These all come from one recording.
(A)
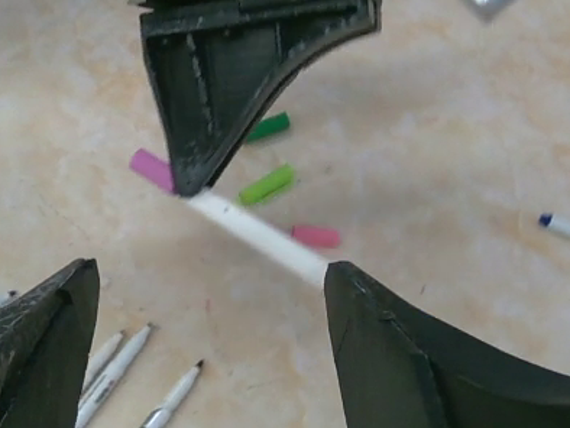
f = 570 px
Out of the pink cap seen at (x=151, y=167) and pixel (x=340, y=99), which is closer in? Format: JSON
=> {"result": "pink cap seen at (x=151, y=167)"}
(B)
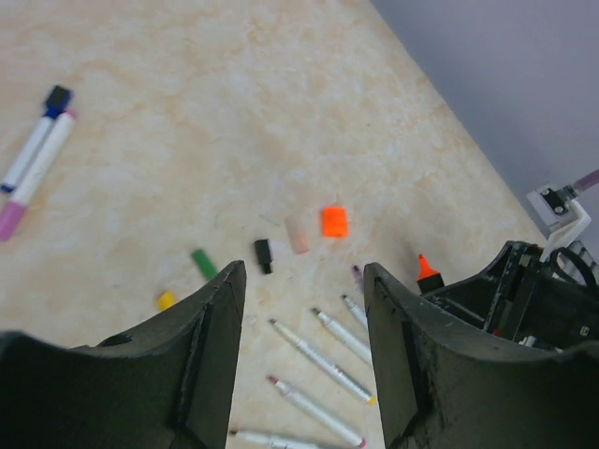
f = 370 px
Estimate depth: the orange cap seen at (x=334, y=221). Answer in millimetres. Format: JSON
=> {"result_mm": 400}
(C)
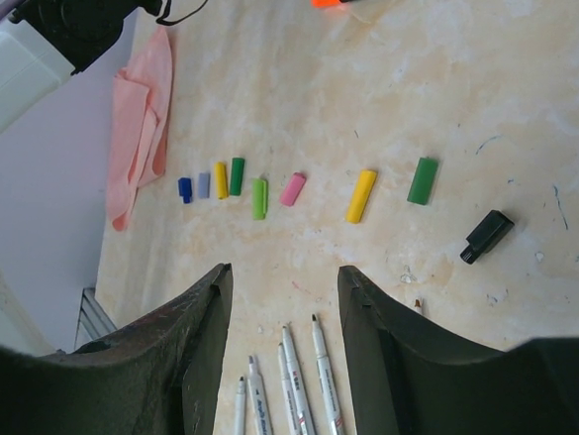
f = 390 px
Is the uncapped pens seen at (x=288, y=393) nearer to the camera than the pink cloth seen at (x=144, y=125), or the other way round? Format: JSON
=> {"result": "uncapped pens"}
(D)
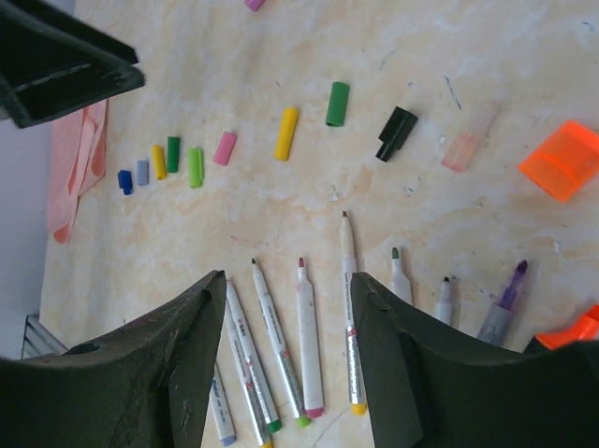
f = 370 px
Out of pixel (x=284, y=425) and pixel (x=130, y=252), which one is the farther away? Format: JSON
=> {"result": "pixel (x=130, y=252)"}
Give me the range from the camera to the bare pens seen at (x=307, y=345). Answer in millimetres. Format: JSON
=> {"result_mm": 262}
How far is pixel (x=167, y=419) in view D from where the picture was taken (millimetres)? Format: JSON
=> {"result_mm": 79}
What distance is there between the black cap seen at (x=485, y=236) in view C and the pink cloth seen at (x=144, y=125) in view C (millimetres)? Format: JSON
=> {"result_mm": 566}
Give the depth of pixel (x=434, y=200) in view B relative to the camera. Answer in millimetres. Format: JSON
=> {"result_mm": 494}
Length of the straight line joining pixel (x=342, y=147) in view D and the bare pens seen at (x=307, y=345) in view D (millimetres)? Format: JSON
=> {"result_mm": 146}
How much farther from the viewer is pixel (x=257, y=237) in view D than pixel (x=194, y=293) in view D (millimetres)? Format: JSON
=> {"result_mm": 203}
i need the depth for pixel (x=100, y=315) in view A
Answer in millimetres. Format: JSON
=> {"result_mm": 342}
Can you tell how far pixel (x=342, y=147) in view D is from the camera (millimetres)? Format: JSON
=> {"result_mm": 266}
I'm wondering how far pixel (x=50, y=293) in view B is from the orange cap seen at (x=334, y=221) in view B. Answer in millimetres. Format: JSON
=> {"result_mm": 265}
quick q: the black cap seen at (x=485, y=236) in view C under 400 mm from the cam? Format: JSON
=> {"result": true}
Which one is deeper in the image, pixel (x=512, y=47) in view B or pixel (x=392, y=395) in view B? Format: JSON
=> {"result": "pixel (x=512, y=47) in view B"}
